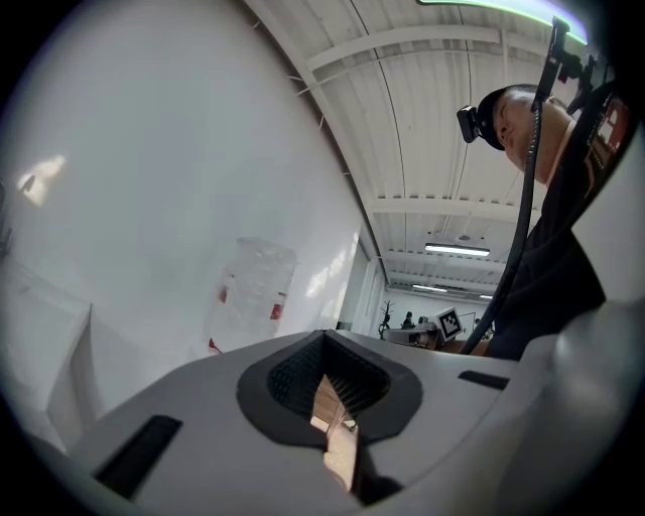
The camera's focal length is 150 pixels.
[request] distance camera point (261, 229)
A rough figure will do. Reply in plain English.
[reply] Seen from the camera, point (261, 229) lies at a depth of 0.9 meters.
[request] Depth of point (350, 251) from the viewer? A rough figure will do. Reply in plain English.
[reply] From where the picture was taken, point (350, 251) is about 2.2 meters away.
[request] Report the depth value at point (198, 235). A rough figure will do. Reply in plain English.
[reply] In this image, the depth of point (198, 235) is roughly 0.6 meters.
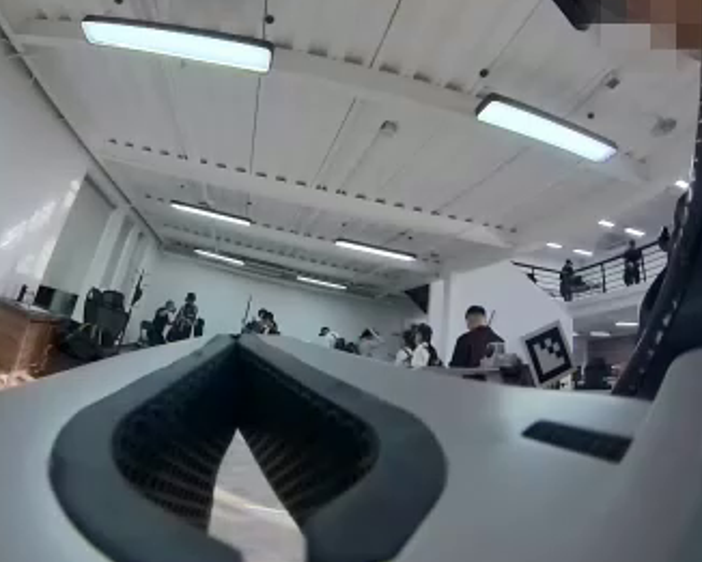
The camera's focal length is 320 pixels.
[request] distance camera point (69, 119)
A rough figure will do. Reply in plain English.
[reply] Seen from the camera, point (69, 119) lies at a depth of 2.1 meters.
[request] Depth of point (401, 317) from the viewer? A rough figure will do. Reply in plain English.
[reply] From where the picture was taken, point (401, 317) is about 6.4 meters away.
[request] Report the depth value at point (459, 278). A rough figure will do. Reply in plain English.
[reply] In this image, the depth of point (459, 278) is roughly 5.9 meters.
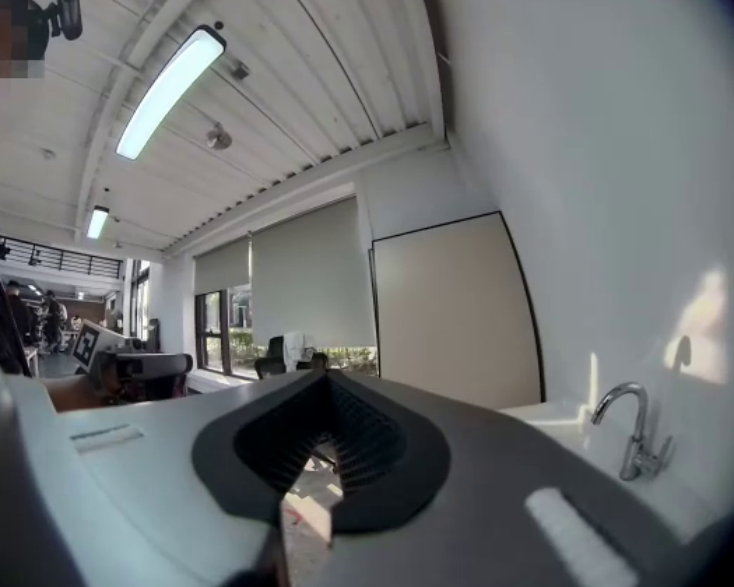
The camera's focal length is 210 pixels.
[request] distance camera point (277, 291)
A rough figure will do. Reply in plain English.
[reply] Seen from the camera, point (277, 291) lies at a depth of 2.5 meters.
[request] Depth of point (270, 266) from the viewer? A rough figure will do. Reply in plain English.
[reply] From where the picture was taken, point (270, 266) is about 2.6 meters away.
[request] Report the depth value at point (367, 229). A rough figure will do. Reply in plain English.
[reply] In this image, the depth of point (367, 229) is roughly 2.0 meters.
